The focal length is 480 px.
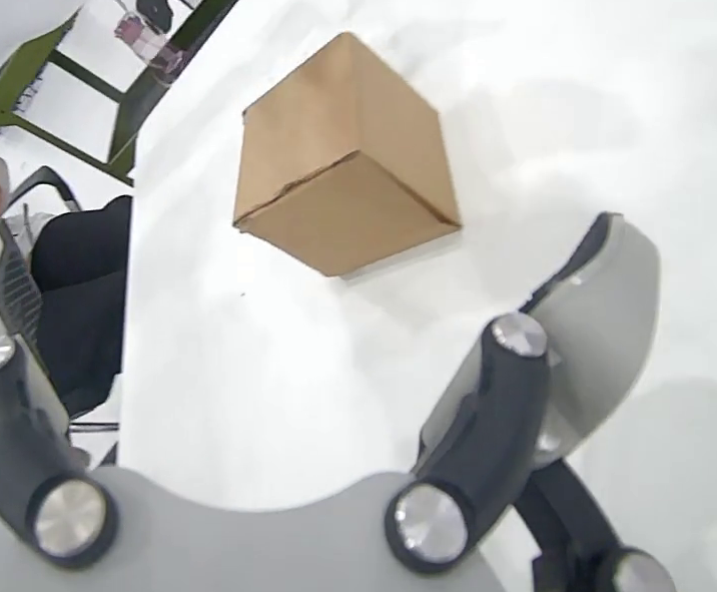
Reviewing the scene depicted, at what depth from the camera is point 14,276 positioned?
0.303ft

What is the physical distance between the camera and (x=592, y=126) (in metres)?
0.217

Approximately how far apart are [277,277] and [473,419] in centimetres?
26.4

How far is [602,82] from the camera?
8.58 inches

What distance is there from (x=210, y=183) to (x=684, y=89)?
0.365 meters

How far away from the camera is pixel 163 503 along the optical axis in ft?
0.217

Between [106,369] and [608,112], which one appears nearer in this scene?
[608,112]

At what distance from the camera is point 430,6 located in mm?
301

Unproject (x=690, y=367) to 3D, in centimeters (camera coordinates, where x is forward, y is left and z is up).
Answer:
(17.7, -10.8, -2.2)

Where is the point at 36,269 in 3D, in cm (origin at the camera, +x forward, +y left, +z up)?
(78.3, 56.9, 3.6)

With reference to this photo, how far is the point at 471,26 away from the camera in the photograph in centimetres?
27.5

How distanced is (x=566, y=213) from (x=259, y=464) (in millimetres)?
212

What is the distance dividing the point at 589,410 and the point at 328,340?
0.668 feet

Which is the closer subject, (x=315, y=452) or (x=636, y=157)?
(x=636, y=157)

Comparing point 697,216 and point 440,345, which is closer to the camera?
point 697,216

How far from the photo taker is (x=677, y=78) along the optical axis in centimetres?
19.7

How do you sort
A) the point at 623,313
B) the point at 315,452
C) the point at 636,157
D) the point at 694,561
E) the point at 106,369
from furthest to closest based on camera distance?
the point at 106,369, the point at 315,452, the point at 636,157, the point at 694,561, the point at 623,313

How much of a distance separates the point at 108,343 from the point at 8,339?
2.408 feet

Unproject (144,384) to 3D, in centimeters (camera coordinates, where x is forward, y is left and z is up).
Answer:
(41.0, 18.1, -7.6)

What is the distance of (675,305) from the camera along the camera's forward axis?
0.184 metres

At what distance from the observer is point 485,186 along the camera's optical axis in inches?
9.63

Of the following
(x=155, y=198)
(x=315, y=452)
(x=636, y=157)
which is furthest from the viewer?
(x=155, y=198)

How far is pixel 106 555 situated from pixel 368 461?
0.196 m
